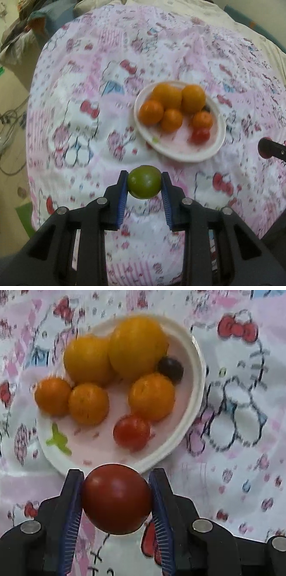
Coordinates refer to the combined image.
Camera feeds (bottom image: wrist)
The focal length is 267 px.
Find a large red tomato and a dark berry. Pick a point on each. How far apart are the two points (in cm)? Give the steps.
Large red tomato: at (116, 498), depth ≈ 10.5 cm
Dark berry: at (170, 369), depth ≈ 24.7 cm
Offset in the image plane ≈ 9.1 cm
Depth offset = 24.7 − 10.5 = 14.2 cm
Distance = √(offset in the image plane² + depth offset²) = √(9.1² + 14.2²) = 16.9 cm
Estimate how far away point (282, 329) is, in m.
0.20
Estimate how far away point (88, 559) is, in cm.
23.2
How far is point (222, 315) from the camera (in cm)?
24.2
